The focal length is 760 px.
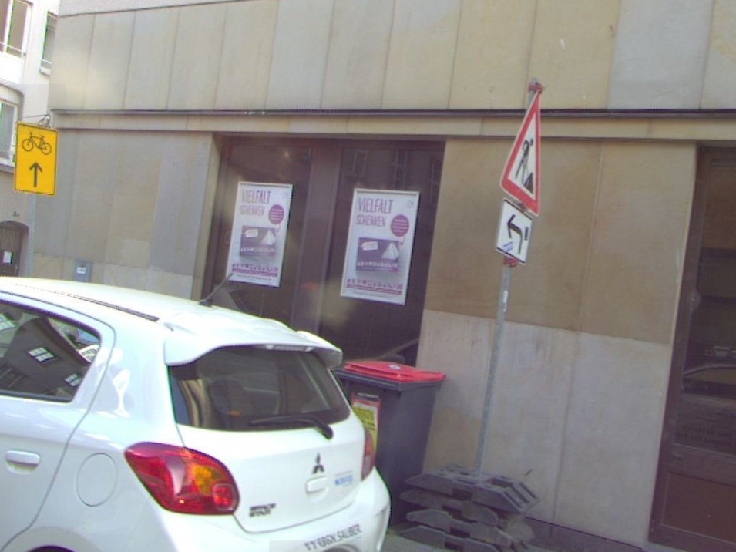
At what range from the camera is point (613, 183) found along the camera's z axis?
16.7 ft

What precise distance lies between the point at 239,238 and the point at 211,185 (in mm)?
559

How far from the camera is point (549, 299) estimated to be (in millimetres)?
5210

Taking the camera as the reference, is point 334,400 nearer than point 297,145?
Yes

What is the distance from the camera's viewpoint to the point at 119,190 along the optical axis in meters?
7.71

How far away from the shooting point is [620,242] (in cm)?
502

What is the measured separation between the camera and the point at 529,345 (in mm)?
5269

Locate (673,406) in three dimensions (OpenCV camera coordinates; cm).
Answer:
(199, 82, 481)

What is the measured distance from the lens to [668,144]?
4936mm

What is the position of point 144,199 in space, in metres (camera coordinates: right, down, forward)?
(-2.14, -0.70, 7.53)

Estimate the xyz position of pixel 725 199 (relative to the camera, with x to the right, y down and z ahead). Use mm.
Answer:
(2319, -477, 4806)

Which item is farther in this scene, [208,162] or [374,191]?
[208,162]

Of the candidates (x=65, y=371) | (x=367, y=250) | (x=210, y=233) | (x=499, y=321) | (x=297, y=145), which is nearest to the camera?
(x=65, y=371)

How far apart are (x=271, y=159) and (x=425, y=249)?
1.90 m

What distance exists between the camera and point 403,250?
6.07 m

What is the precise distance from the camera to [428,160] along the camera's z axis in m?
6.01

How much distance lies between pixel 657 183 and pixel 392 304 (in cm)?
220

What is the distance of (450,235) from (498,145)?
28.5 inches

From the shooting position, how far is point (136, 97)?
768cm

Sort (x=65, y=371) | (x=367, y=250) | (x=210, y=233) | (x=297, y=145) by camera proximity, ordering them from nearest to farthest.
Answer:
(x=65, y=371), (x=367, y=250), (x=297, y=145), (x=210, y=233)

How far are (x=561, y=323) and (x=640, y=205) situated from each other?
922mm

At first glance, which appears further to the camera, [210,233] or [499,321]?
[210,233]

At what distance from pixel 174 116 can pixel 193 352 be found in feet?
15.9
